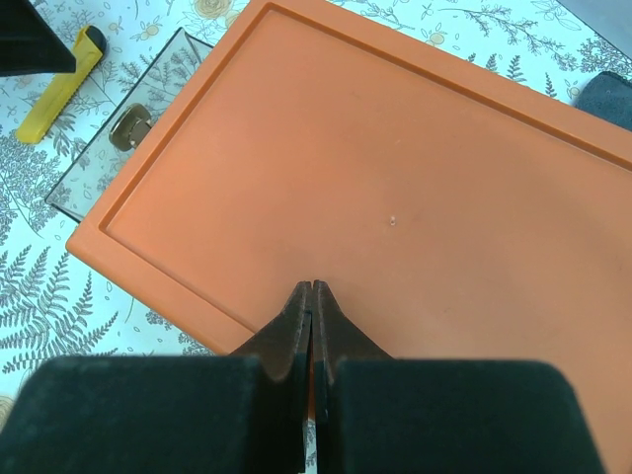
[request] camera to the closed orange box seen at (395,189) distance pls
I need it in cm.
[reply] 15.8 cm
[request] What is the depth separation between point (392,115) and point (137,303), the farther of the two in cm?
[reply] 14.0 cm
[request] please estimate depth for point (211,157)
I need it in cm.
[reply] 16.8 cm
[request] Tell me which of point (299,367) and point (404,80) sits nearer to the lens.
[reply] point (299,367)
